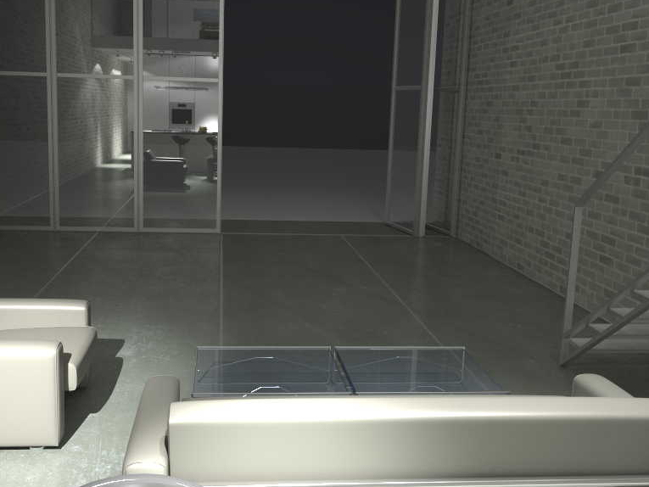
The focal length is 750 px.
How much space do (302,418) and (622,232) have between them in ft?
14.9

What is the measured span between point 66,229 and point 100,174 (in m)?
0.86

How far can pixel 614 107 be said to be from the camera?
6373 mm

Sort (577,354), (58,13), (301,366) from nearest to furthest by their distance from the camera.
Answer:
(301,366) < (577,354) < (58,13)

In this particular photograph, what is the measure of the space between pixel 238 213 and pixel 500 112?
472 centimetres

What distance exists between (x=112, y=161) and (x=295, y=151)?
64.4ft

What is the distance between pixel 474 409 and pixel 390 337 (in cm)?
315

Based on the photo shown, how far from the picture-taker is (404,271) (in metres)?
8.14

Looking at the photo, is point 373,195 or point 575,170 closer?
point 575,170

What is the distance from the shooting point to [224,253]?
8.72 metres

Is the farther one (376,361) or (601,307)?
(601,307)

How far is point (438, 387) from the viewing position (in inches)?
159

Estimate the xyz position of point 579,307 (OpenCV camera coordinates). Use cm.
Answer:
(229, 58, 690)

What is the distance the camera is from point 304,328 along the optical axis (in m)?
5.88

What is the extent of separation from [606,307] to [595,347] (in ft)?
1.67

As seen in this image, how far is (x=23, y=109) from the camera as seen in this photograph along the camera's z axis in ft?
30.9

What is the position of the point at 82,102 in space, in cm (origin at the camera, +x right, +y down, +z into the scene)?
(-310, -181, 949)

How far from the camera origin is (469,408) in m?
2.62

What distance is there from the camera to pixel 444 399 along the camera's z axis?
2653 millimetres

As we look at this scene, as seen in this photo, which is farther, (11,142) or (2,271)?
(11,142)

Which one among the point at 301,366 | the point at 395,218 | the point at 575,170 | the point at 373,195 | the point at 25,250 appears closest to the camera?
the point at 301,366

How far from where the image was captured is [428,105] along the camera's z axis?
1009 cm

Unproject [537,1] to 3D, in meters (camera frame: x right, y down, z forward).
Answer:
(2.22, -2.53, 7.92)
